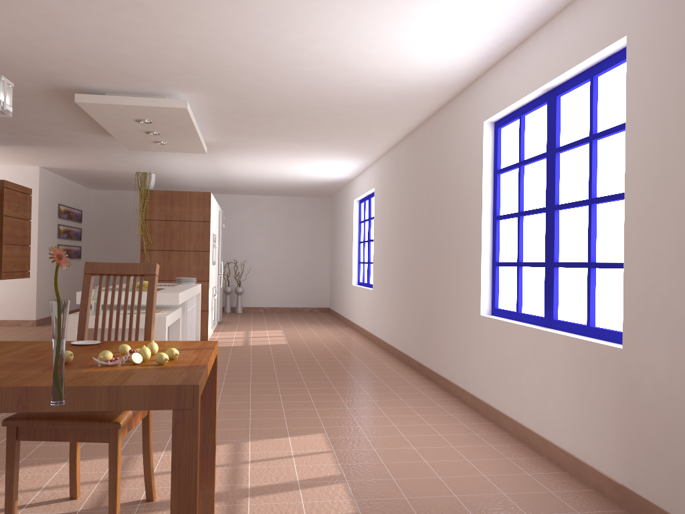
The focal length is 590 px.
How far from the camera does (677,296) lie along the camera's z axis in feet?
7.72

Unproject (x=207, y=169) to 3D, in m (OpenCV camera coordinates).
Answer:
(-2.11, -1.36, 9.28)

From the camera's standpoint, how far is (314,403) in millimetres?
4539

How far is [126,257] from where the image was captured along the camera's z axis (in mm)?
12345

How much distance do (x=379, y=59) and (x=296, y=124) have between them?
2.13 meters

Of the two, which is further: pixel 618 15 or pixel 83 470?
pixel 83 470

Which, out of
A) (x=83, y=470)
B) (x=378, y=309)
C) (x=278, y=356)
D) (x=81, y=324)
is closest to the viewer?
(x=81, y=324)

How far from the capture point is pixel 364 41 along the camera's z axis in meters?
3.80

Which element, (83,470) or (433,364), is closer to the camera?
(83,470)

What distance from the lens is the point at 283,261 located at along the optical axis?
505 inches

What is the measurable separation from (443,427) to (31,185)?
7997 millimetres

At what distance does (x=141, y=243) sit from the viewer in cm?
785

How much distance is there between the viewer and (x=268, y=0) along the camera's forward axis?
323 cm

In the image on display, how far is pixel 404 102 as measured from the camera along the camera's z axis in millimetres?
5225

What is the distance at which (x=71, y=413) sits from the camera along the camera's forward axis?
2207 mm

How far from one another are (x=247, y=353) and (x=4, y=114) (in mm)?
5061

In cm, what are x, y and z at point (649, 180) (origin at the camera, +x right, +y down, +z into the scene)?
(131, -33, 254)

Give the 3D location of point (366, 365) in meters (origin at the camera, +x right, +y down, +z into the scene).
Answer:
(0.25, 1.14, 6.25)

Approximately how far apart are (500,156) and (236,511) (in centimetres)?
303

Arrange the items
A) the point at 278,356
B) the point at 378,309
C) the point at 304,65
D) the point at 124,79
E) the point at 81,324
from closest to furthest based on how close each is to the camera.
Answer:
the point at 81,324 → the point at 304,65 → the point at 124,79 → the point at 278,356 → the point at 378,309

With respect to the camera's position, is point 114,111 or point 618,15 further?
point 114,111

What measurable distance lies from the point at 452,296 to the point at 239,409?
6.46 ft

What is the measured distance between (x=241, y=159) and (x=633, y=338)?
6.52 metres
